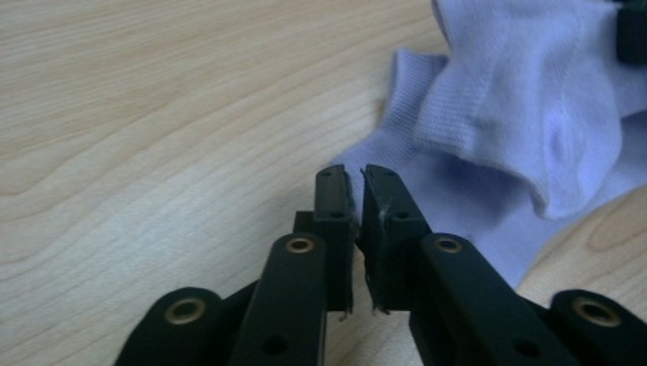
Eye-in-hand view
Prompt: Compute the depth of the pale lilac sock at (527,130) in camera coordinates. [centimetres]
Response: About 9.1 cm.

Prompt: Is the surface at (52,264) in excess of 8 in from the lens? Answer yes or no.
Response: No.

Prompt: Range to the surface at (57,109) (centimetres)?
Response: About 13.0 cm.

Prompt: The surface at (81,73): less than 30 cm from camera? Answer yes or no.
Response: Yes.

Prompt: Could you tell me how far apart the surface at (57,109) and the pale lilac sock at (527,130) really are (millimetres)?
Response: About 167 mm.

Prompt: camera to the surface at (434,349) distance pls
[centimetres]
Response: About 6.2 cm.

